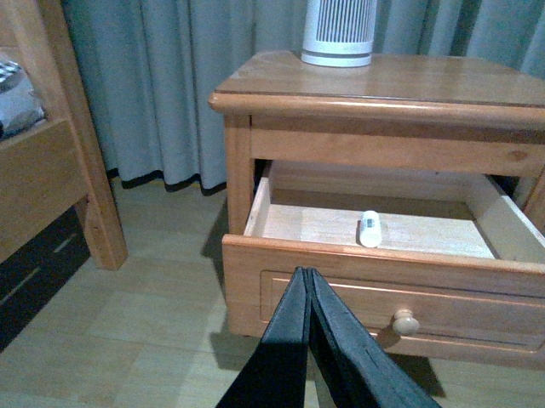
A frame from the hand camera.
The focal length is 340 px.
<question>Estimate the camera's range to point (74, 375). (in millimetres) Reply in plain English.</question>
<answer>It's roughly 602 millimeters from the lens.</answer>
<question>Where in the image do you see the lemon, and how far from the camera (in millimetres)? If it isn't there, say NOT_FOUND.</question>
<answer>NOT_FOUND</answer>
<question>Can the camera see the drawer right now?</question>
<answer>yes</answer>
